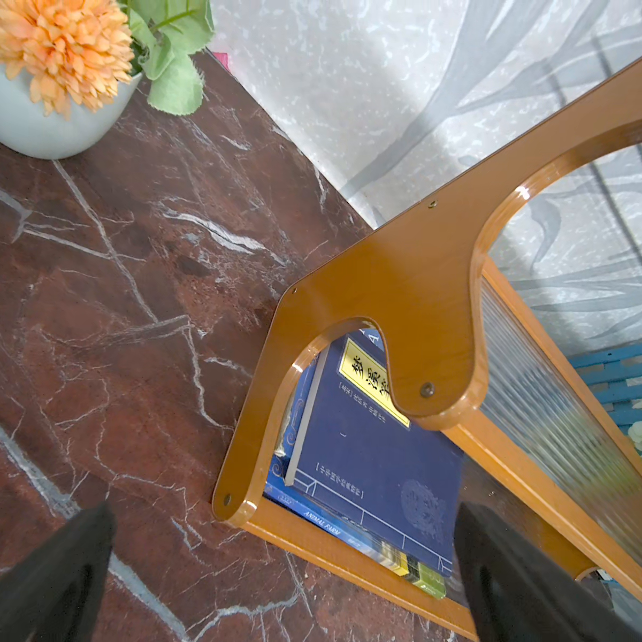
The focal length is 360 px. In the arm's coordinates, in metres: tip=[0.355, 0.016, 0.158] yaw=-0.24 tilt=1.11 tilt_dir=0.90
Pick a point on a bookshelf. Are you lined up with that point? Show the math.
Bookshelf: pixel (483, 377)
Going straight down, the gripper lands at: (111, 523)
Gap right in the image ≈ 0.081 m
Gap up in the image ≈ 0.048 m
Image right, in the arm's axes = (cos(yaw), sin(yaw)) = (cos(-0.24), sin(-0.24)) = (0.971, -0.238)
Image up, in the arm's axes = (-sin(yaw), cos(yaw)) = (0.238, 0.971)
Move = gap right * image right + gap up * image up = 0.081 * (0.971, -0.238) + 0.048 * (0.238, 0.971) = (0.090, 0.027) m
New position = tip + move = (0.355, 0.016) + (0.090, 0.027) = (0.445, 0.043) m
Length of the move = sqrt(0.090^2 + 0.027^2) = 0.094 m
Lined up (within 0.02 m)? 0.094 >= 0.02, so no
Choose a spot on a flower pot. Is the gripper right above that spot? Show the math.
Flower pot: pixel (44, 137)
Going straight down, the gripper lands at: (111, 523)
Gap right in the image ≈ -0.087 m
Gap up in the image ≈ 0.186 m
Image right, in the arm's axes = (cos(yaw), sin(yaw)) = (cos(-0.24), sin(-0.24)) = (0.971, -0.238)
Image up, in the arm's axes = (-sin(yaw), cos(yaw)) = (0.238, 0.971)
Move = gap right * image right + gap up * image up = -0.087 * (0.971, -0.238) + 0.186 * (0.238, 0.971) = (-0.040, 0.201) m
New position = tip + move = (0.355, 0.016) + (-0.040, 0.201) = (0.315, 0.217) m
Length of the move = sqrt((-0.040)^2 + 0.201^2) = 0.205 m
Lined up (within 0.02 m)? 0.205 >= 0.02, so no
